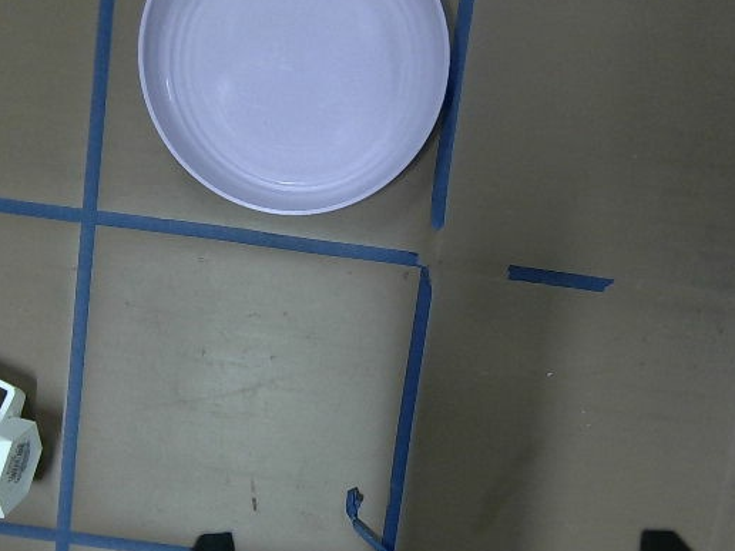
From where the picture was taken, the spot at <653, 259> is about 45.7 centimetres away.
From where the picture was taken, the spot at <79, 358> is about 48.1 centimetres away.
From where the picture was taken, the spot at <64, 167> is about 46.9 centimetres away.
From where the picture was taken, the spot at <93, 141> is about 46.7 centimetres away.
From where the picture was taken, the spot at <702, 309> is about 45.9 centimetres away.
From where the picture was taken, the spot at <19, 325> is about 48.1 centimetres away.
